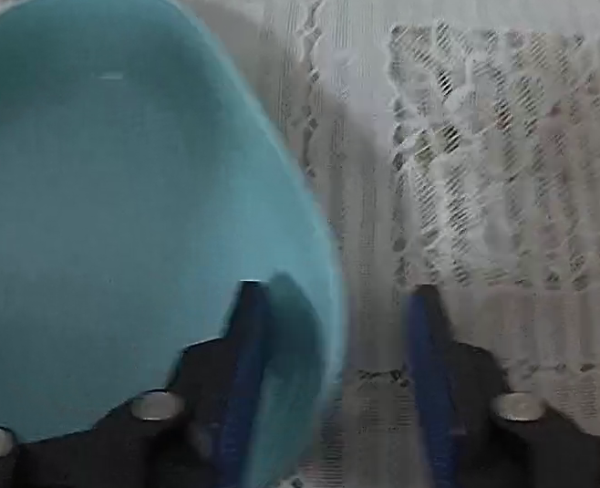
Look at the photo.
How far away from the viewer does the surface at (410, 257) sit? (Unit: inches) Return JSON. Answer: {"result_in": 5.4}
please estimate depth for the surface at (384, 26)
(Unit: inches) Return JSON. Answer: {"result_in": 6.3}
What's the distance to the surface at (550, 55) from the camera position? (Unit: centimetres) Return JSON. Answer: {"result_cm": 15.1}
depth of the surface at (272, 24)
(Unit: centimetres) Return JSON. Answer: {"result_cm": 16.1}
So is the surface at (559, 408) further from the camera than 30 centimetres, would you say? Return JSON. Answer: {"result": false}
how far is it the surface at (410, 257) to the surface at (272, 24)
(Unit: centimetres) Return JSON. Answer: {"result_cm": 8.3}
